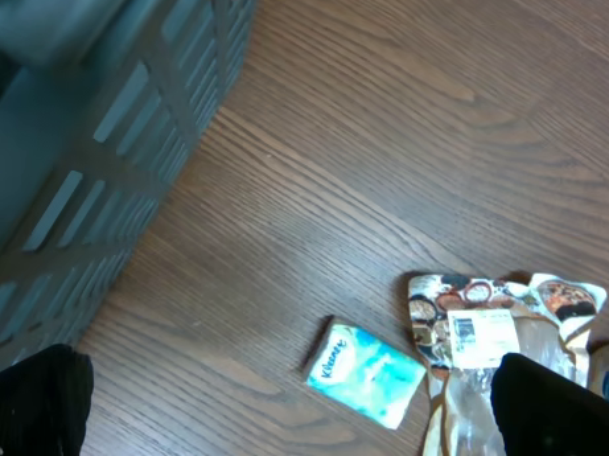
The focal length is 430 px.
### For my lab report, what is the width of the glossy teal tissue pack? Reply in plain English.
The estimated width of the glossy teal tissue pack is 5.1 centimetres.

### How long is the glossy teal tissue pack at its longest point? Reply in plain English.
Based on the photo, the length of the glossy teal tissue pack is estimated at 7.7 centimetres.

